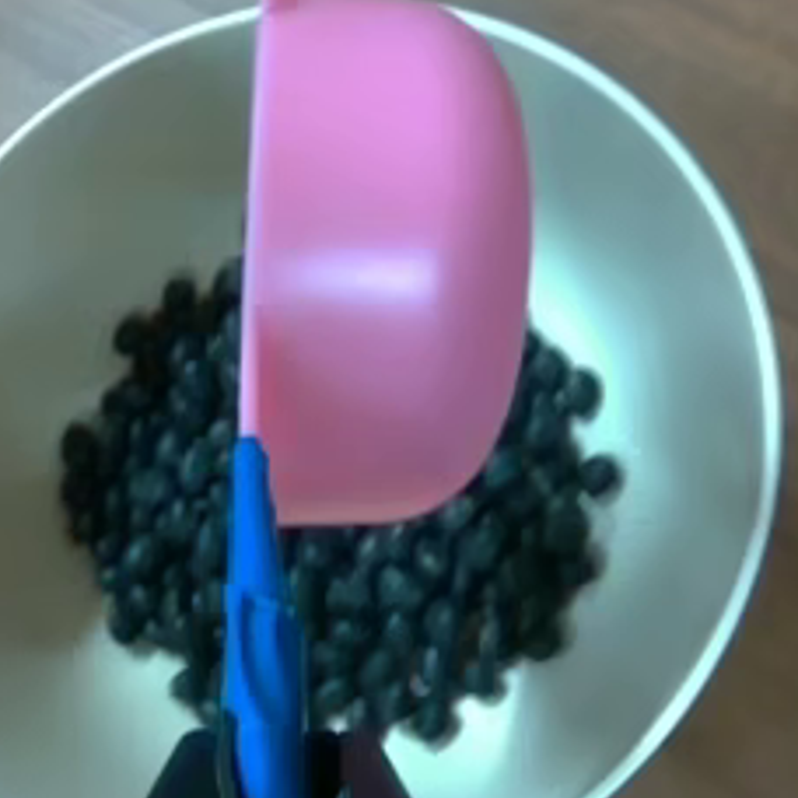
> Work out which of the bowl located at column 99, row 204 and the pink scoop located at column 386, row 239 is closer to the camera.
The pink scoop
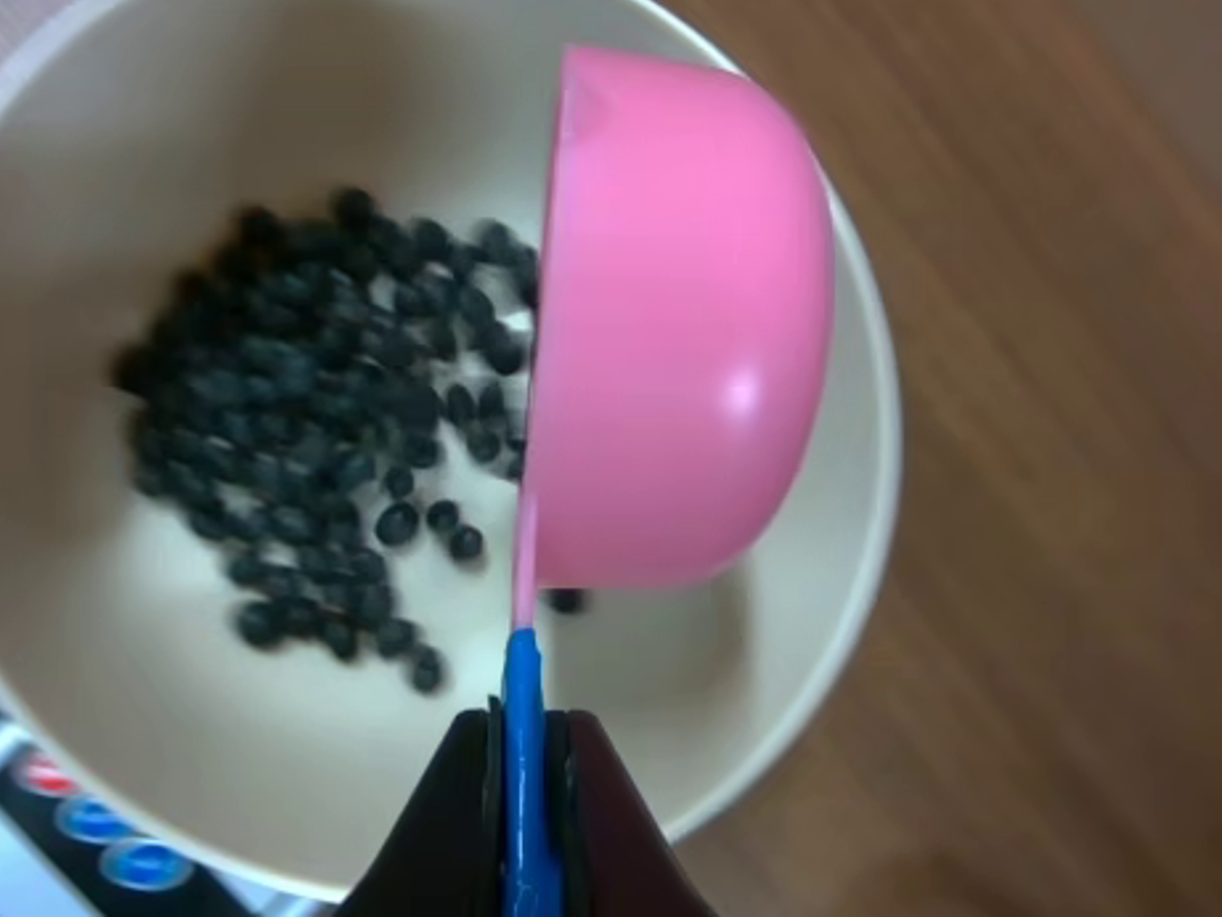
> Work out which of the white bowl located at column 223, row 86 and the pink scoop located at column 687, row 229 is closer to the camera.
The pink scoop
